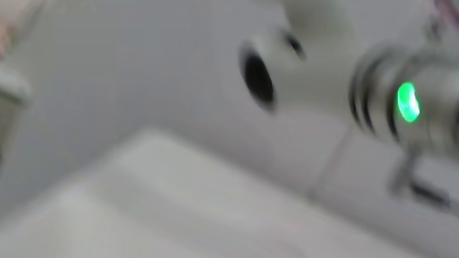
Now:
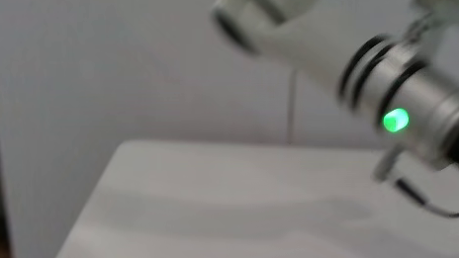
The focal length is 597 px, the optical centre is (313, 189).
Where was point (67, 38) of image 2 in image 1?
[163, 26]
